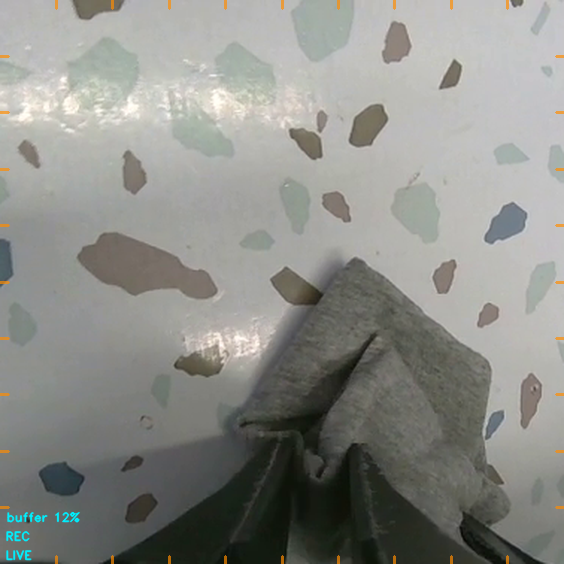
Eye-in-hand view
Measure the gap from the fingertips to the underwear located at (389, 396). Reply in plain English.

Distance from the claw tips to the underwear located at (389, 396) is estimated at 26 millimetres.

